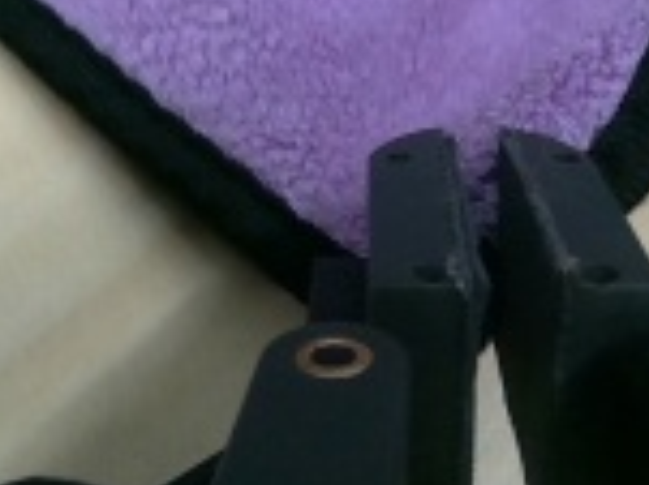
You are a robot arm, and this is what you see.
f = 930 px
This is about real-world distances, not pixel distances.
est. distance the spot at (311, 152) to the spot at (431, 92) - 2.5 cm
the spot at (479, 422) distance from the spot at (436, 160) - 3.5 cm
distance from camera to the spot at (436, 160) - 10.2 cm
